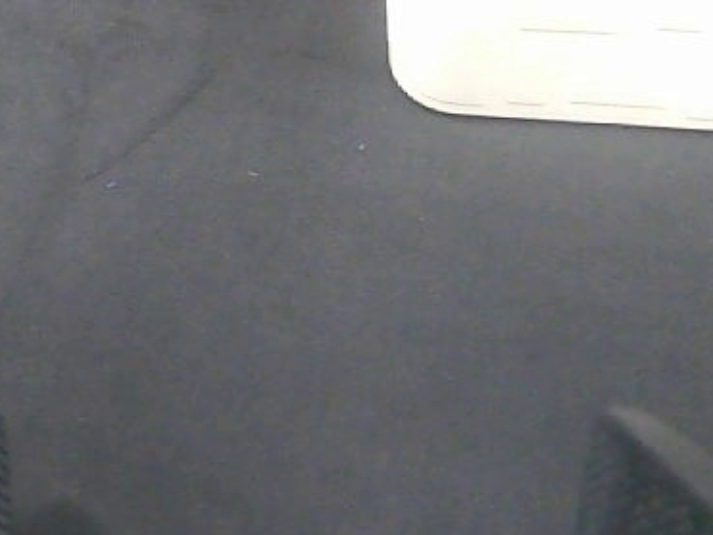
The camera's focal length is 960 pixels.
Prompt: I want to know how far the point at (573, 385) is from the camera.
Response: 14.1 in

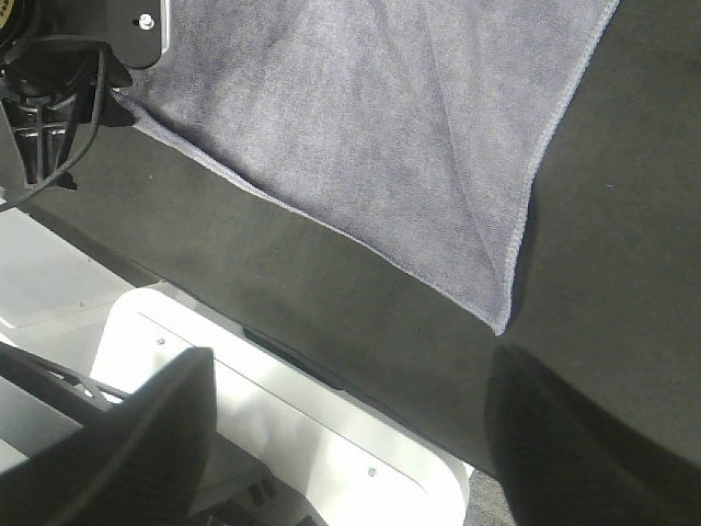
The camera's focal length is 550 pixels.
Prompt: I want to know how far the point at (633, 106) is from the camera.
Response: 12.0 in

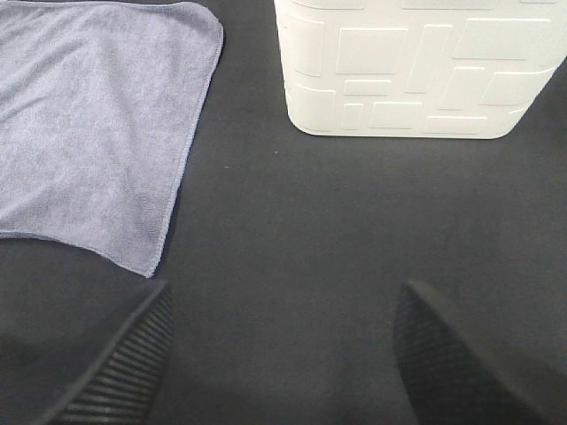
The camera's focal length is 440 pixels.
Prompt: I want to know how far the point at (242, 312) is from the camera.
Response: 13.1 in

